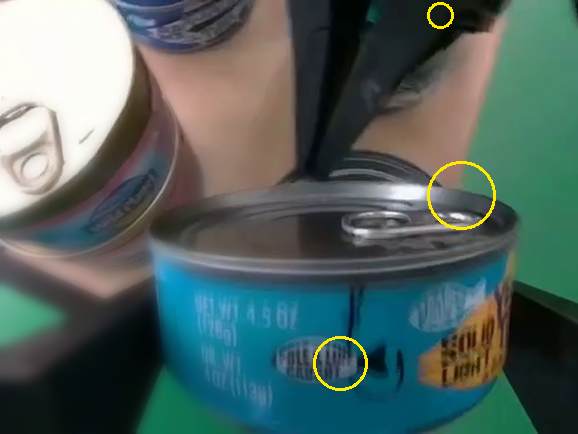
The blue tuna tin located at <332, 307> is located 51 mm from the end effector's fingertips.
